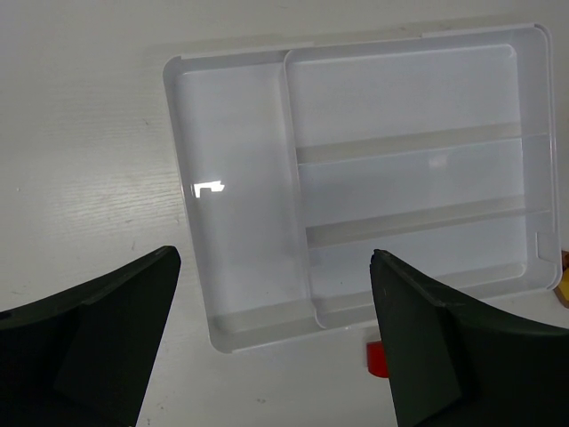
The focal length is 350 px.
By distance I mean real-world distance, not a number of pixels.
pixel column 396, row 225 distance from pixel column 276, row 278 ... 14.0cm
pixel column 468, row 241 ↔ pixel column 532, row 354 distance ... 37.7cm
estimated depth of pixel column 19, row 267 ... 32.8cm
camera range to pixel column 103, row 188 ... 33.2cm
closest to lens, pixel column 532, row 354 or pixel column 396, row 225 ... pixel column 532, row 354
